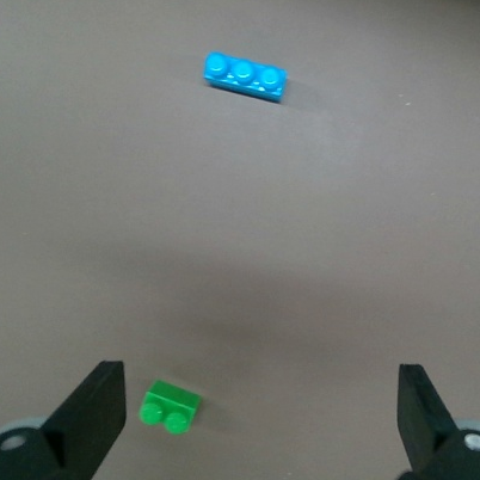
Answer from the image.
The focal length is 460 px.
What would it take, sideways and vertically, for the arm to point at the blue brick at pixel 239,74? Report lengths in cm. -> 5.2 cm to the left, 17.2 cm up
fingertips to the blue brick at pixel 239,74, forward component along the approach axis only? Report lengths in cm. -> 38.5 cm
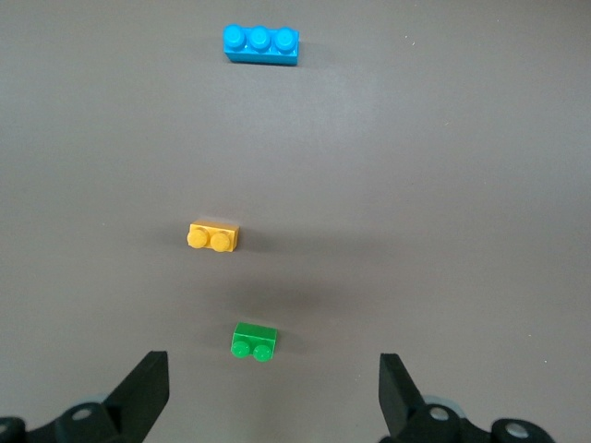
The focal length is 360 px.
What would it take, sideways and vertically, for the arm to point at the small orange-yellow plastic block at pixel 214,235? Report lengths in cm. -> 10.4 cm to the left, 2.0 cm up
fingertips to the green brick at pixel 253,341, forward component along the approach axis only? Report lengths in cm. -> 35.0 cm
